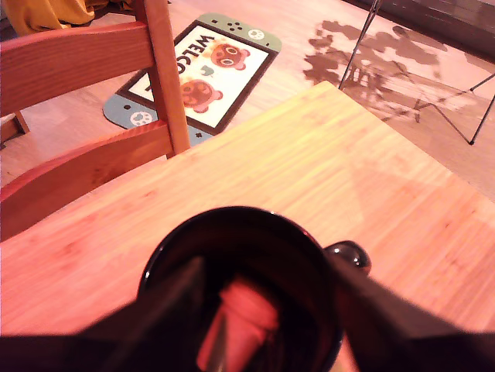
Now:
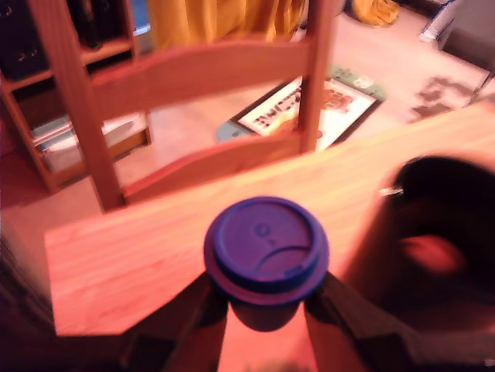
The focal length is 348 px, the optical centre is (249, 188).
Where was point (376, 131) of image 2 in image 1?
[273, 86]
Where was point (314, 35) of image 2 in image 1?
[145, 18]
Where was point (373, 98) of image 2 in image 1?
[267, 51]
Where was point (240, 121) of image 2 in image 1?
[130, 90]
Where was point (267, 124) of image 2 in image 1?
hidden
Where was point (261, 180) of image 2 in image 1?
[81, 218]
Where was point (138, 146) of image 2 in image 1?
[13, 136]
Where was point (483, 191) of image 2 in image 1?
[274, 236]
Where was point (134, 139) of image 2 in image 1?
[4, 129]
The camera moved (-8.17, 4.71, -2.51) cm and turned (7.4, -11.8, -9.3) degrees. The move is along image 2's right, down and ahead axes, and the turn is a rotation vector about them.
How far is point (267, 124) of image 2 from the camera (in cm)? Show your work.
Same point in image 1: hidden, so can't triangulate
Estimated depth ≈ 150.5 cm
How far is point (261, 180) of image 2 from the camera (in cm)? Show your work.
Same point in image 1: (81, 218)
Lens distortion: small
With the camera's turn undone = (81, 218) rotated by (-7.4, 11.8, 9.3) degrees = (155, 239)
Disparity in x = 155 − 261 = -106 px
Pixels from centre = 155 − 249 = -94 px
Depth = (focal length × move right − pixels from centre × move ahead) ÷ disparity = (348 × (-8.17) − (-94) × (-2.51)) ÷ (-106) = (-2843.16 − 235.94) ÷ (-106) = -3079.1 ÷ (-106) = 29.0 cm
